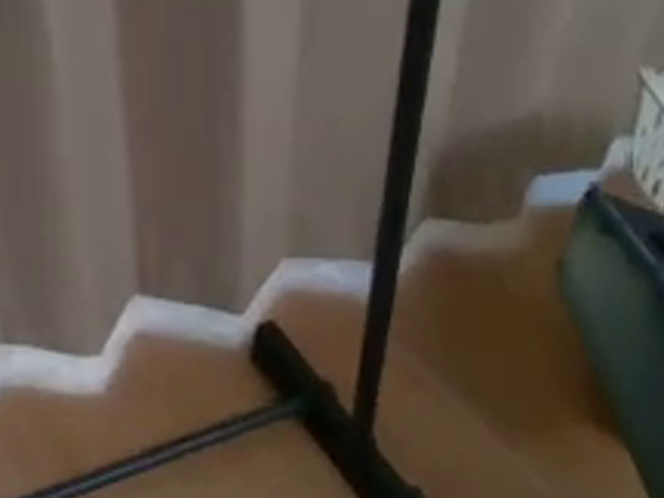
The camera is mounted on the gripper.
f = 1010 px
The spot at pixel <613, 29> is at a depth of 1.35 m.
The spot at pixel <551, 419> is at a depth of 1.18 m.
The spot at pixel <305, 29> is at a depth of 1.11 m.
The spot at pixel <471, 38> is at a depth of 1.23 m.
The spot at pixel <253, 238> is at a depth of 1.16 m.
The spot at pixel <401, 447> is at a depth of 1.12 m.
